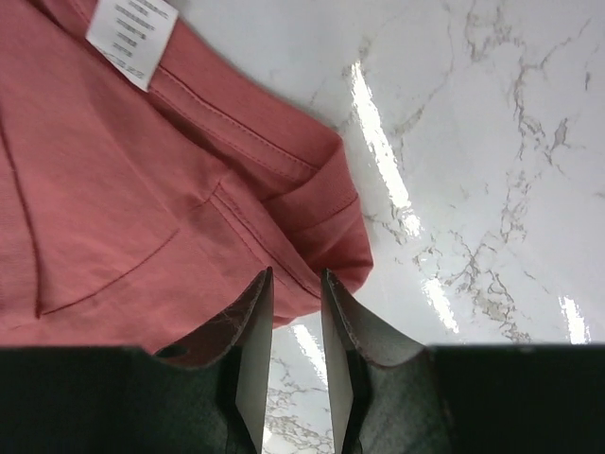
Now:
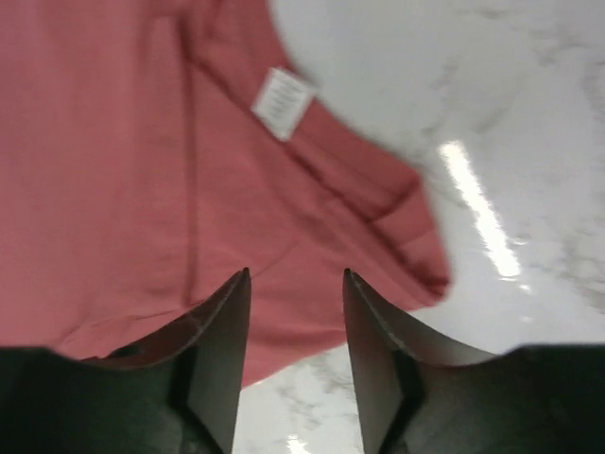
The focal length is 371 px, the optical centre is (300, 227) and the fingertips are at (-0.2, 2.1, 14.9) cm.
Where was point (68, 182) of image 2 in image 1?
out of view
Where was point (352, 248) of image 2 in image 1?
[245, 234]
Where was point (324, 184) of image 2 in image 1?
[210, 150]
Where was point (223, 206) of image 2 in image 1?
[70, 183]
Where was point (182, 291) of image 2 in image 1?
[34, 299]
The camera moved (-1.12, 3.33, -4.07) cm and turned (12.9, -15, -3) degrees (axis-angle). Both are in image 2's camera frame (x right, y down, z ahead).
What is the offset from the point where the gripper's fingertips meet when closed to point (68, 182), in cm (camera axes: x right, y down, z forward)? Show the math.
Match in image 1: out of view, so can't triangulate
Depth ≈ 27.3 cm
Right of the camera ≈ -17.3 cm
Down from the camera ≈ -3.4 cm
From the fingertips = (right, down, depth) − fingertips = (-17.3, -3.4, 27.3) − (-0.2, 2.1, 14.9) = (-17.1, -5.5, 12.4) cm
Would the fingertips close on that exact spot? no
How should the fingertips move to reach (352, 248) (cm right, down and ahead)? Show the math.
Match in image 1: (245, 234)
Lens distortion: small
Without the rotation = (245, 234) rotated by (-12.9, 15, 3) degrees = (340, 319)
Disparity in y = 319 − 248 = 71 px
Pixels from centre = 319 − 227 = 92 px
Depth = (focal length × move down − pixels from centre × move ahead) ÷ disparity = (371 × 3.33 − 92 × (-4.07)) ÷ 71 = (1235.43 − (-374.44)) ÷ 71 = 1609.87 ÷ 71 = 22.7 cm
Right of the camera = (x − centre x) × depth ÷ focal length = (352 − 300) × 22.7 ÷ 371 = 3.2 cm
Down from the camera = (y − centre y) × depth ÷ focal length = (248 − 227) × 22.7 ÷ 371 = 1.3 cm
From the fingertips = (right, down, depth) − fingertips = (3.2, 1.3, 22.7) − (-0.2, 2.1, 14.9) = (3.4, -0.8, 7.8) cm
Would the fingertips close on that exact spot? no
